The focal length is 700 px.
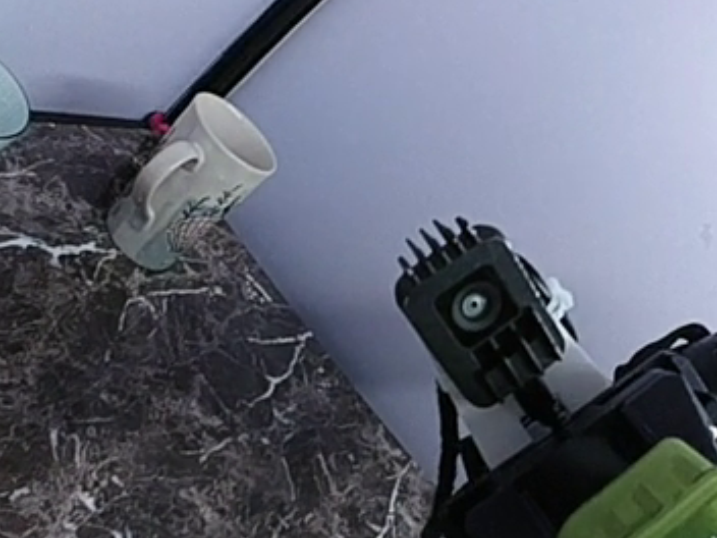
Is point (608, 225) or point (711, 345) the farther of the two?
point (608, 225)

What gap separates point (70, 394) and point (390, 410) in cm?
44.6

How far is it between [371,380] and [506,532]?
2.071 feet

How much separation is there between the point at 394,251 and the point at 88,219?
354 millimetres

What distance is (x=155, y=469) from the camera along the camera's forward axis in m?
0.450

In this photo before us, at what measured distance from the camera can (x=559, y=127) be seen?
718 millimetres

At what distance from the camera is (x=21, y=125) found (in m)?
0.480

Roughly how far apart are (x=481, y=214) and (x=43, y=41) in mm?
483

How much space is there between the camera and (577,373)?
0.753ft

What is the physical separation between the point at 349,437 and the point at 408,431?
0.156 metres

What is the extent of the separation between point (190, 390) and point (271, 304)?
0.209m

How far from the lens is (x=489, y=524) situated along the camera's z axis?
0.194 m

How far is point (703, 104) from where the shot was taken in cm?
65.9

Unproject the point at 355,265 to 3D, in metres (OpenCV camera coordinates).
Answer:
(-0.003, -0.004, 0.816)

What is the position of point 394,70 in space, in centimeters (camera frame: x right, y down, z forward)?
(3.8, -22.7, 77.9)

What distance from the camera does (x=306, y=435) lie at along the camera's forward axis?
61.7cm

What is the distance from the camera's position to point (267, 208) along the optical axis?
2.788 feet

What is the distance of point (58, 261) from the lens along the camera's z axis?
510mm

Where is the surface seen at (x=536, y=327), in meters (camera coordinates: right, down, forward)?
(0.052, 0.017, 0.199)

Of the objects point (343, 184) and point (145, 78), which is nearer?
point (145, 78)

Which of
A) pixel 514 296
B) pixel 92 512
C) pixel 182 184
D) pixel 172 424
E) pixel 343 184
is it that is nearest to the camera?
pixel 514 296

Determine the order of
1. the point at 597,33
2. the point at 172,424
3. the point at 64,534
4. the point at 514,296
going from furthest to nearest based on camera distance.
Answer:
1. the point at 597,33
2. the point at 172,424
3. the point at 64,534
4. the point at 514,296

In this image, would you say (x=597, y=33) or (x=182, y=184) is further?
(x=597, y=33)
